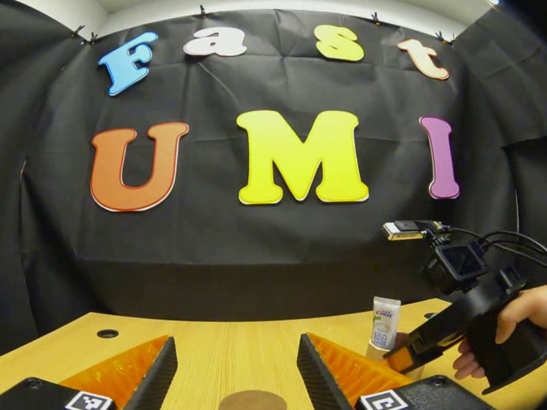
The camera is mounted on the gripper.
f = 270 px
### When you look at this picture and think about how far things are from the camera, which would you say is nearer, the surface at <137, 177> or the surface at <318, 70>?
the surface at <137, 177>

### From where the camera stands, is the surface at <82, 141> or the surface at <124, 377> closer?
the surface at <124, 377>

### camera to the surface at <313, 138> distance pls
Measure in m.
0.700 meters

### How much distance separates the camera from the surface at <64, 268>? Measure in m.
0.534 meters

